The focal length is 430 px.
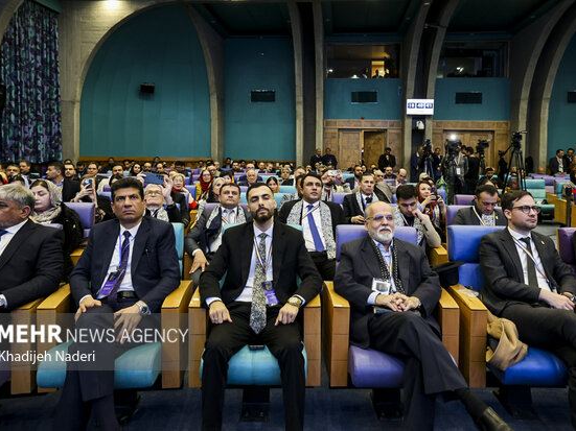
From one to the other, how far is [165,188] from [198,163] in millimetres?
10007

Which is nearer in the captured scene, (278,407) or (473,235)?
(278,407)

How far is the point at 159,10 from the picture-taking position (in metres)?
11.9

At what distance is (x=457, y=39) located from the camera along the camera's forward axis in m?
13.6

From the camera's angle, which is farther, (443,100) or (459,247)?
(443,100)

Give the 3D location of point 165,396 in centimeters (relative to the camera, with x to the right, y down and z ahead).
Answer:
(-68, 101, 239)

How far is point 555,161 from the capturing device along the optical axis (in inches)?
482

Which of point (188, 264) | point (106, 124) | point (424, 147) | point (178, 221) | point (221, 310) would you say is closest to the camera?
point (221, 310)

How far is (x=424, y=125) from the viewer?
13.3m

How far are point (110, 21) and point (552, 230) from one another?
10.8 metres

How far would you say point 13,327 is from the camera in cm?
211

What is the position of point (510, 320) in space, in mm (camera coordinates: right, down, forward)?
(1169, 554, 2260)

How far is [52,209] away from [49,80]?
30.2 ft

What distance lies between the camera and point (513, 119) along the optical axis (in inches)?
528

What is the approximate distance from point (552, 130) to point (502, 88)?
2.08 metres

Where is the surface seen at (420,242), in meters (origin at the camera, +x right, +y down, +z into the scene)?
(1.09, 0.22, 3.54)

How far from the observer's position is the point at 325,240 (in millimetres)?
3579

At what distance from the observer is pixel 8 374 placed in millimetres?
2083

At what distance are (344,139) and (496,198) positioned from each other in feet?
34.9

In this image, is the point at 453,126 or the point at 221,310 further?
the point at 453,126

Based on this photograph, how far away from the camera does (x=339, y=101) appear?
13.9 meters

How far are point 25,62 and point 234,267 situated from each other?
399 inches

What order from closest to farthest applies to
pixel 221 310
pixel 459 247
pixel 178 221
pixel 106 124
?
pixel 221 310, pixel 459 247, pixel 178 221, pixel 106 124
